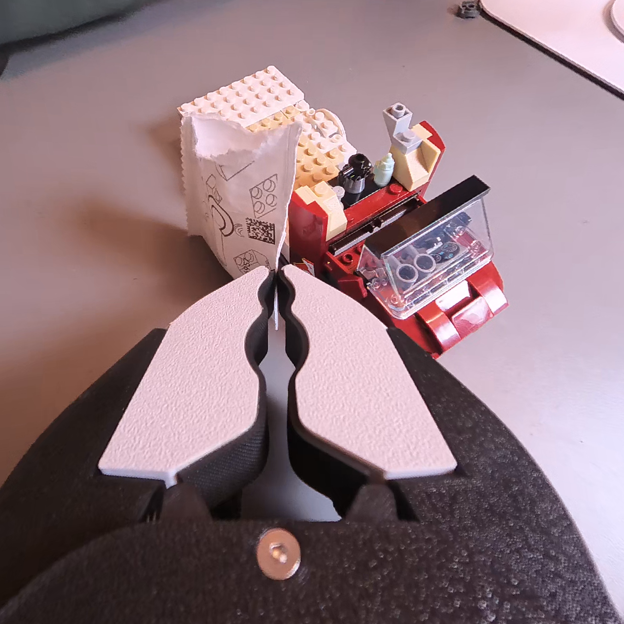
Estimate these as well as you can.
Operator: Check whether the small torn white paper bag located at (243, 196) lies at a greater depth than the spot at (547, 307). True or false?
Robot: False.
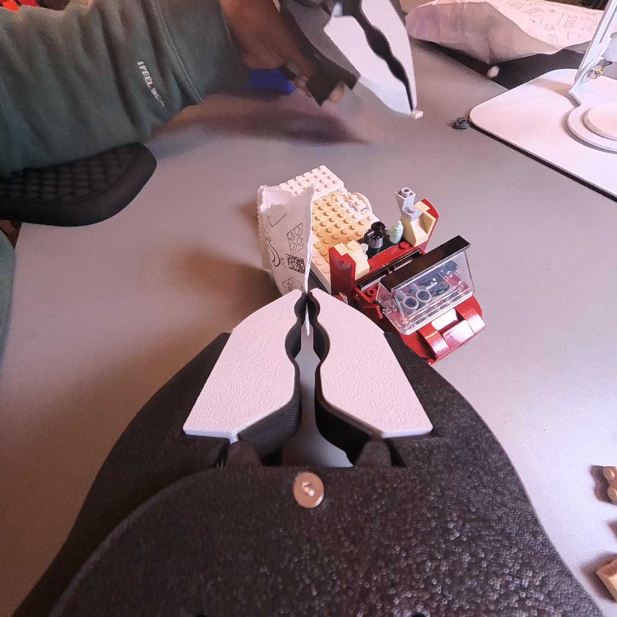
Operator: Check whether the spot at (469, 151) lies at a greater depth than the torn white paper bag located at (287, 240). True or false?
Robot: True.
